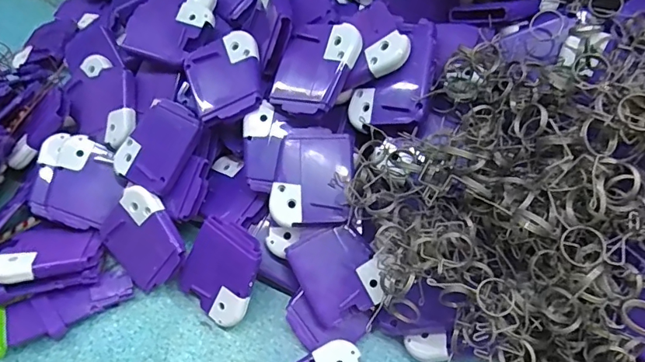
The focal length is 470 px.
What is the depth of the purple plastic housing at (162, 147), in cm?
32.7
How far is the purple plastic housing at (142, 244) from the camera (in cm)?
32.1
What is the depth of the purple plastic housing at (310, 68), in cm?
30.4
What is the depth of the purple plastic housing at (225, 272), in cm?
30.9
